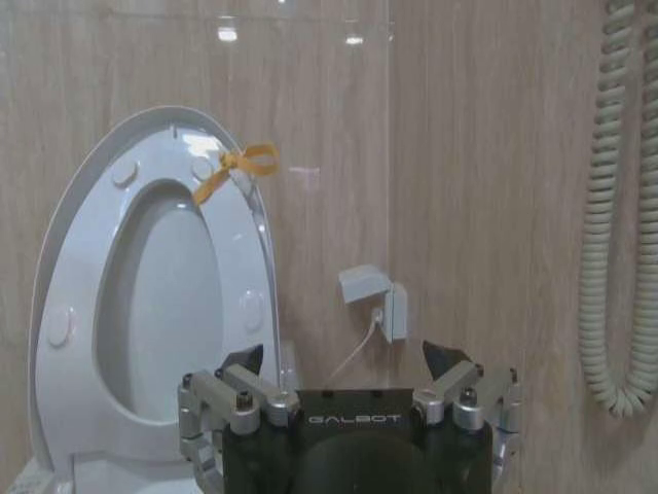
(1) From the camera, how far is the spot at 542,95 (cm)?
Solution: Roughly 35.8 centimetres.
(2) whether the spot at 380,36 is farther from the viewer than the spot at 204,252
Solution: Yes
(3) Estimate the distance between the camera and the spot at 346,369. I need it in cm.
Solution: Looks like 89.2 centimetres.
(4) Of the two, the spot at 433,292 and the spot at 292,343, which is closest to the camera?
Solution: The spot at 433,292 is the nearer one.
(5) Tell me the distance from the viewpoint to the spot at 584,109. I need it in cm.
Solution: Looks like 30.7 centimetres.
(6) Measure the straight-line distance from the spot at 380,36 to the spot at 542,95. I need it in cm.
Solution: They're about 60.2 centimetres apart.
